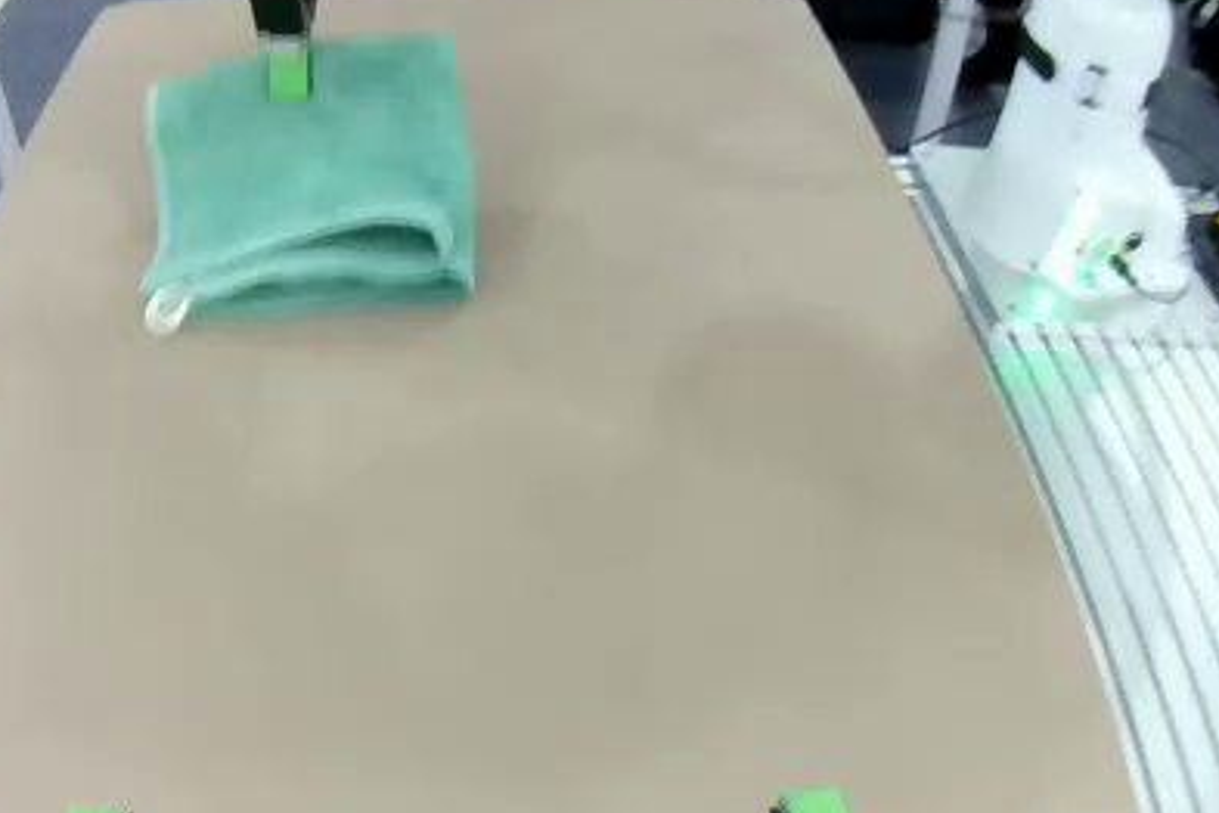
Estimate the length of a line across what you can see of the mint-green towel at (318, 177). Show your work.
True size ≈ 17.6 cm
Edges: (159, 193), (471, 162)
Size in pixels = √((471 − 159)² + (193 − 162)²) = 314 px
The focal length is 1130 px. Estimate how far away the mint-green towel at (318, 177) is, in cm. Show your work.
Distance = focal length × true size ÷ size in pixels = 1130 × 17.6 ÷ 314 = 63.3 cm
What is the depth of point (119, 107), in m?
0.761
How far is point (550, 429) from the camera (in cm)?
54.4
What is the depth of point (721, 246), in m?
0.635
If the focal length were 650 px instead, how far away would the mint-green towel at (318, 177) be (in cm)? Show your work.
Distance = focal length × true size ÷ size in pixels = 650 × 17.6 ÷ 314 = 36.4 cm
